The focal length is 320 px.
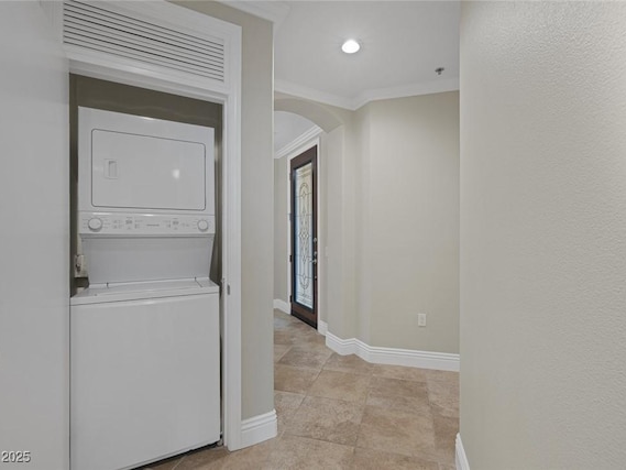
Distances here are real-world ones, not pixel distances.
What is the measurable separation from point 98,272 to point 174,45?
49.7 inches

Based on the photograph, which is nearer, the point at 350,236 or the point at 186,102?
the point at 186,102

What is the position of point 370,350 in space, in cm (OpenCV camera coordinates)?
(56, 112, 307)

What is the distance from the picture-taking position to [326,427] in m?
2.01

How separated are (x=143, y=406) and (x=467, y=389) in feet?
5.19

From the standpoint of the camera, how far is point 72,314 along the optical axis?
1.49m

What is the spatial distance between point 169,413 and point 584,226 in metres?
1.91

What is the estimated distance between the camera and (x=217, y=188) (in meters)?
2.11

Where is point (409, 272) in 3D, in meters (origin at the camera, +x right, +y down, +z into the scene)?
(0.92, 0.36, 3.01)

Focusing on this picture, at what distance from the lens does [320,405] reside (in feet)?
7.47

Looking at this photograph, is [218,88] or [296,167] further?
[296,167]

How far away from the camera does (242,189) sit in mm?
1832

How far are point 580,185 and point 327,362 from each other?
9.29ft

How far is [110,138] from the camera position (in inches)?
64.5

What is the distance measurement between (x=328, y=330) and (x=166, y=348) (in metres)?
2.16

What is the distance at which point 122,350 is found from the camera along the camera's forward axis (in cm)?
158

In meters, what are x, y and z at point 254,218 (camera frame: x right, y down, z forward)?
(-0.34, -0.10, 1.89)

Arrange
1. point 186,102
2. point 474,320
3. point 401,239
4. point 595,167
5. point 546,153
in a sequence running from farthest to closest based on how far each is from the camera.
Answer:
point 401,239 > point 186,102 > point 474,320 > point 546,153 > point 595,167

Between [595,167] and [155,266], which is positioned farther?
[155,266]

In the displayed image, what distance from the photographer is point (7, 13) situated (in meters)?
0.94

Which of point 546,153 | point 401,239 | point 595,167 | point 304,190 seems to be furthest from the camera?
point 304,190

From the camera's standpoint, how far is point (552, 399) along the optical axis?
0.70 metres

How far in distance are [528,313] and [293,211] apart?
4126 millimetres
